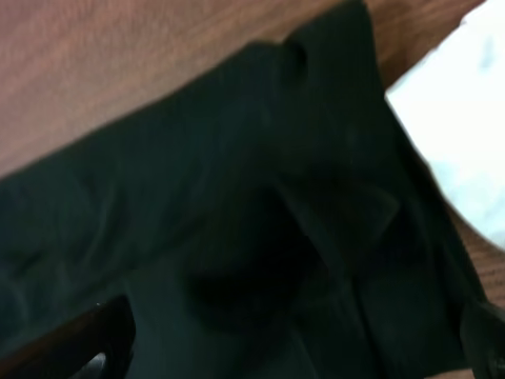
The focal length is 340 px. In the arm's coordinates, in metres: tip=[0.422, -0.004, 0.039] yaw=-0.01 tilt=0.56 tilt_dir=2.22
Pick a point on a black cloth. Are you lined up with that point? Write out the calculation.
Black cloth: at (241, 208)
Spot straight below the gripper: (343, 278)
Error right in the picture ≈ -0.048 m
Error up in the picture ≈ 0.027 m
Picture right, in the arm's axes = (cos(yaw), sin(yaw)) = (cos(-0.01), sin(-0.01)) = (1.000, -0.010)
Picture up, in the arm's axes = (-sin(yaw), cos(yaw)) = (0.010, 1.000)
Move = error right × picture right + error up × picture up = -0.048 × (1.000, -0.010) + 0.027 × (0.010, 1.000) = (-0.048, 0.027) m
Target = tip + move = (0.422, -0.004) + (-0.048, 0.027) = (0.374, 0.023) m
Length of the move = √((-0.048)² + 0.027²) = 0.055 m
Lined up (within 0.02 m)? 0.055 ≥ 0.02, so no
